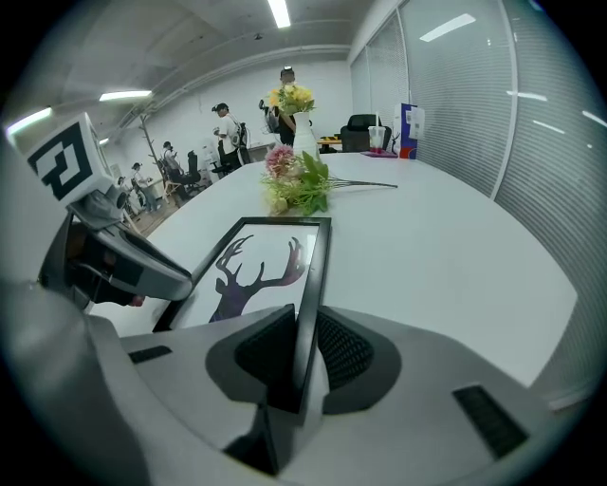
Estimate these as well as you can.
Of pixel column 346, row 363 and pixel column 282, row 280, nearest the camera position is pixel column 346, row 363.
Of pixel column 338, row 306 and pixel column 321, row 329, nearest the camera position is pixel column 321, row 329.
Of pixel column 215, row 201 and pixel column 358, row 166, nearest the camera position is pixel column 215, row 201.
